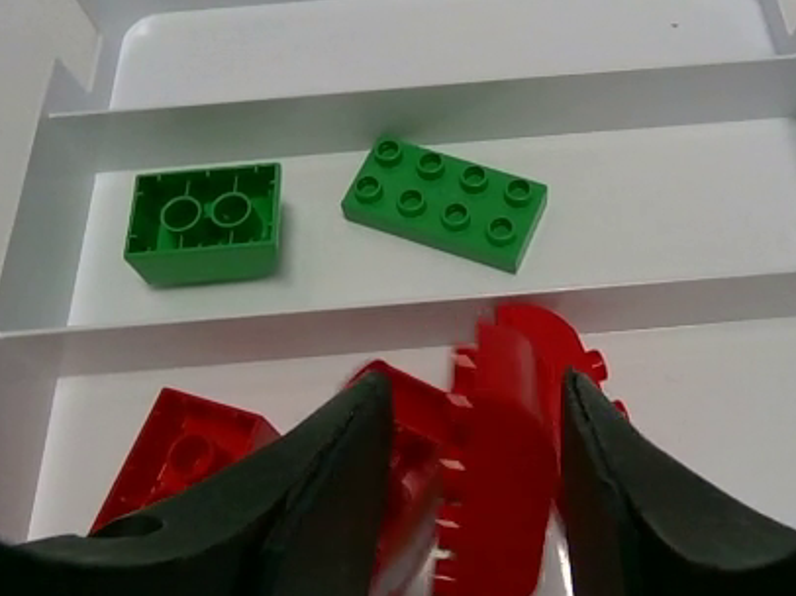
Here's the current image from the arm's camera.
Q1. Determine whether the gripper is lined up with the red lego located at (195, 436) to a tolerance of 4 centimeters. Reply YES or NO.
A1. NO

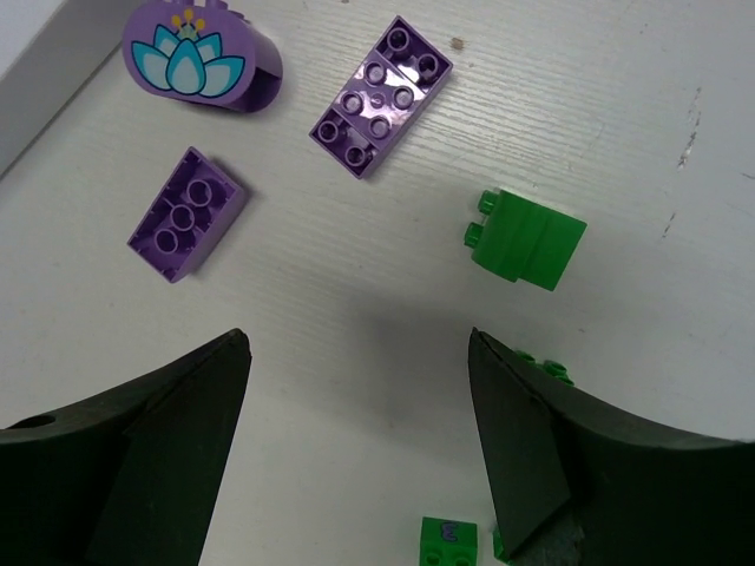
Q2. Determine whether the gripper is lined up with the green lego located at (527, 241) to a tolerance of 3 centimeters. Reply YES or NO.
A2. NO

